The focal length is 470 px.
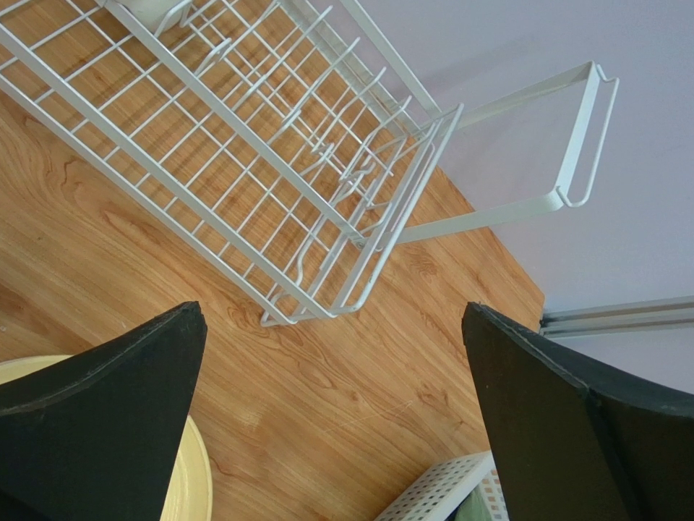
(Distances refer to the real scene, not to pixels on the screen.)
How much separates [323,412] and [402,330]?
13.9 cm

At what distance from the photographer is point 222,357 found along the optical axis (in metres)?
0.39

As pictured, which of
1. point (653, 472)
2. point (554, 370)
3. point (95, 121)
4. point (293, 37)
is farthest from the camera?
point (293, 37)

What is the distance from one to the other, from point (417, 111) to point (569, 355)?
1.568 ft

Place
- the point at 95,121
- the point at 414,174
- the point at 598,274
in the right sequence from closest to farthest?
1. the point at 95,121
2. the point at 414,174
3. the point at 598,274

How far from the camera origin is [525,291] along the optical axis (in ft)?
2.36

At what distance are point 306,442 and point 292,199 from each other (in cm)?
23.0

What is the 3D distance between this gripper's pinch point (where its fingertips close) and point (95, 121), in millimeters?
205

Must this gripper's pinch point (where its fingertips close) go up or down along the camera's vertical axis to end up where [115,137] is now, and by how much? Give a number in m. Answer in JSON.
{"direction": "up", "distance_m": 0.089}

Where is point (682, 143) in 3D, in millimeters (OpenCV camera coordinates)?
(346, -120, 482)

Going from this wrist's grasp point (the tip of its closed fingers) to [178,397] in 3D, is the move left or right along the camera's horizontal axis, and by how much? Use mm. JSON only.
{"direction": "left", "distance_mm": 42}

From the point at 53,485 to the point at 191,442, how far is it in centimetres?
27.9

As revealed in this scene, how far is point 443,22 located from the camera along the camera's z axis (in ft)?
1.60

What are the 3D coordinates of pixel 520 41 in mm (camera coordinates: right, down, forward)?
(176, -221, 471)

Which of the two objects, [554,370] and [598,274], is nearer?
[554,370]

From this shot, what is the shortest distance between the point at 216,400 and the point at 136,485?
11.64 inches

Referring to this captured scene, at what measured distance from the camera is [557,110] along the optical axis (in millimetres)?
512

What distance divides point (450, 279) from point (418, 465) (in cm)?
22.8

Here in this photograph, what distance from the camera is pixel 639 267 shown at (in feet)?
2.07

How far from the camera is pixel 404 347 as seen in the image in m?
0.53

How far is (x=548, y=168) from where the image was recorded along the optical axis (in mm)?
572

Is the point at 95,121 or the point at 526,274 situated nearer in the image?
the point at 95,121

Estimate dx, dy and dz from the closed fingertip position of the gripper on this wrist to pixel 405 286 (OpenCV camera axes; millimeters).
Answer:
(72, 14, 402)

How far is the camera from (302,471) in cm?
41.8

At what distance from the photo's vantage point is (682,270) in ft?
1.99

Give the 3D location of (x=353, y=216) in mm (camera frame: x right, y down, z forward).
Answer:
(6, -44, 466)

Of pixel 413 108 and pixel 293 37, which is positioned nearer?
pixel 293 37
